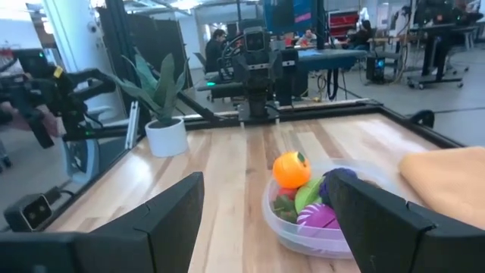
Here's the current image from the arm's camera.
Input: teleop here, will the orange toy fruit near 292,171 fit between the pads at 4in open?
a. No
b. Yes
Output: b
Input: How much distance separates the camera from the orange toy fruit near 292,171?
a. 13.5in
b. 20.1in
c. 30.1in
d. 45.0in
Output: a
